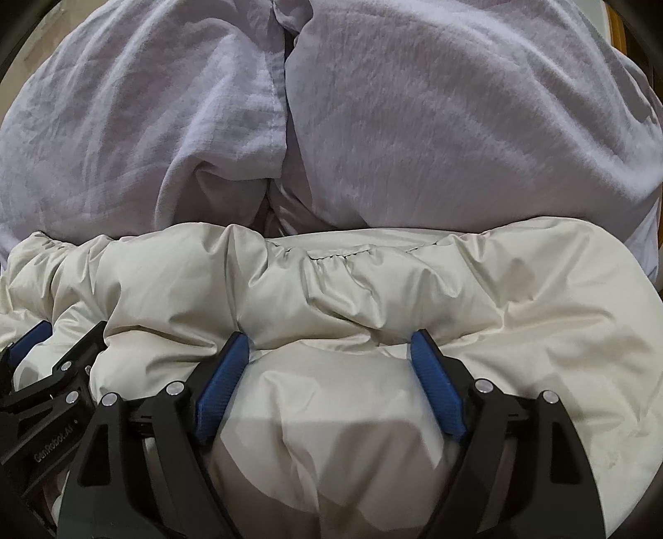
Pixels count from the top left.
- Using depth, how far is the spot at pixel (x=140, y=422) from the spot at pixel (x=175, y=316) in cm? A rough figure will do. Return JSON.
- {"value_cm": 5}
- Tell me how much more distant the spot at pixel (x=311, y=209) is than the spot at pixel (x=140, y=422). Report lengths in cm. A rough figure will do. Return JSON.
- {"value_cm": 11}
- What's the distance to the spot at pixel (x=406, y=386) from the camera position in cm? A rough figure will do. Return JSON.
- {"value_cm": 9}
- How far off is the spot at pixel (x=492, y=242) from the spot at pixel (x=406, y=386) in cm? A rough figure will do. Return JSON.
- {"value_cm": 8}
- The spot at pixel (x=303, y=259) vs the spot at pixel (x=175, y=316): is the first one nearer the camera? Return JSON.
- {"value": false}
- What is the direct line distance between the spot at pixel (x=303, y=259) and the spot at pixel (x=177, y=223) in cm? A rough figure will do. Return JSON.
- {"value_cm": 10}
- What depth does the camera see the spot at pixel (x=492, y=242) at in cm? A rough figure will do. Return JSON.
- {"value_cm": 11}
